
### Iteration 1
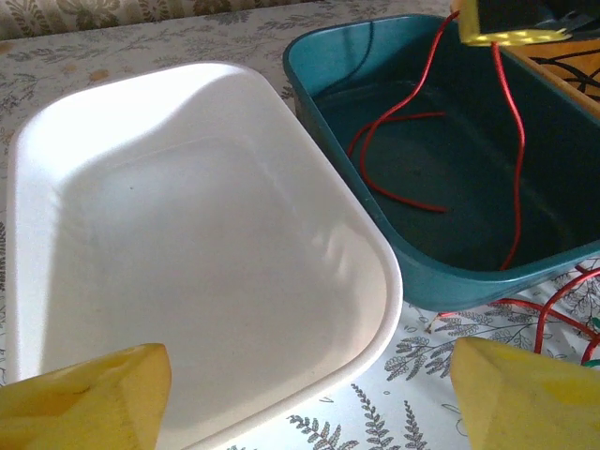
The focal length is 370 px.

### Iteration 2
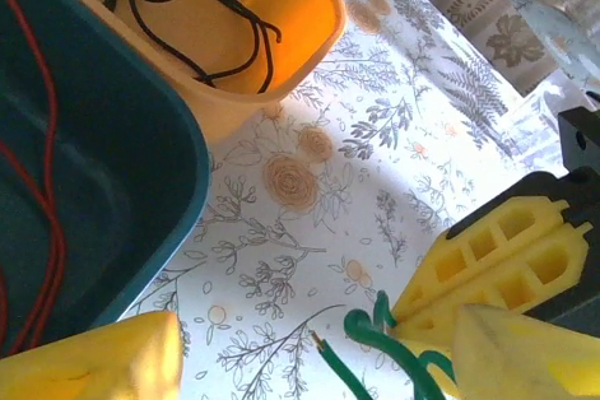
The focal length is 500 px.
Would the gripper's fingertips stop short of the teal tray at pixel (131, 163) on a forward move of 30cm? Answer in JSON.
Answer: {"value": false}
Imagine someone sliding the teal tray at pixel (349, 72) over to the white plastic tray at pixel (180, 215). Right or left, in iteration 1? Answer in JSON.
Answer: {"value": "left"}
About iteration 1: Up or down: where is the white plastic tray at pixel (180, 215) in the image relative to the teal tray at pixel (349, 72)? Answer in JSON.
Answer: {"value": "down"}
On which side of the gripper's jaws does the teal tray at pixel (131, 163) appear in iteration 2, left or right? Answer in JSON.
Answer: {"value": "left"}
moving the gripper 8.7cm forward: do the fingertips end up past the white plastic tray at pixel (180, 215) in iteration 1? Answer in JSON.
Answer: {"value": false}
